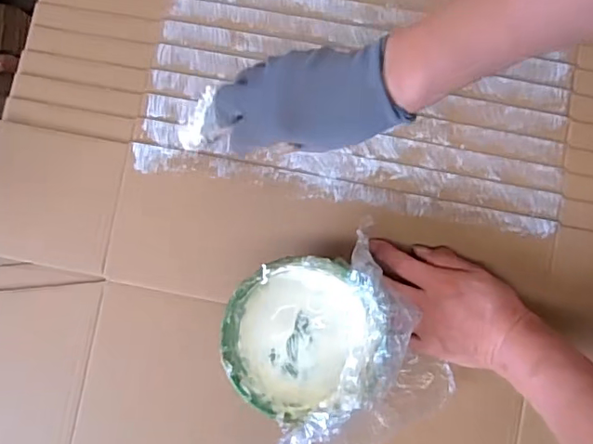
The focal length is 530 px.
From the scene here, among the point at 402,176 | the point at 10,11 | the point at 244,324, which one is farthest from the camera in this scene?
the point at 10,11

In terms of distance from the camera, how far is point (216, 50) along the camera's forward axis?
0.524 meters

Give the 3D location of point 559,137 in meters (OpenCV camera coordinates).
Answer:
(0.252, -0.082, 0.506)

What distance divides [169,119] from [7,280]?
0.729ft

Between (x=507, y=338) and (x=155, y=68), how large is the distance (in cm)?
41.2

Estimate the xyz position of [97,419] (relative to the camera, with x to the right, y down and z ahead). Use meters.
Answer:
(-0.200, 0.198, 0.528)

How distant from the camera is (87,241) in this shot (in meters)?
0.508

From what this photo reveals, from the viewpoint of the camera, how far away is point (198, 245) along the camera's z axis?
503 millimetres

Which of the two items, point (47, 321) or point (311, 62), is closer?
point (311, 62)

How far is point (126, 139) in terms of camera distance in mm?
512

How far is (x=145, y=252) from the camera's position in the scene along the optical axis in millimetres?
503

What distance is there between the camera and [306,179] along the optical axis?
500 mm

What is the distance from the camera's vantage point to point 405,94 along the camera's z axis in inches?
14.27

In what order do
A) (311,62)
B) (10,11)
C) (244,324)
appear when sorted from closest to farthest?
(311,62)
(244,324)
(10,11)

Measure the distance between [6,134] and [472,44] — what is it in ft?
1.419

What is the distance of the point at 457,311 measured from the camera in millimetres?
451

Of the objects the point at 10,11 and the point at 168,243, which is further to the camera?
the point at 10,11

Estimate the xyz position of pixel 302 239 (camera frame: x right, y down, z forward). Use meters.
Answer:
(0.006, 0.016, 0.498)

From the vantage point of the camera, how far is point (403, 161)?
1.647 ft

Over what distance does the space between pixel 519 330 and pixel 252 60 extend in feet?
1.144

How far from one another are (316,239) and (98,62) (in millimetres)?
281

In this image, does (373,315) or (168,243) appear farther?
(168,243)

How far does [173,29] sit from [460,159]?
12.30 inches
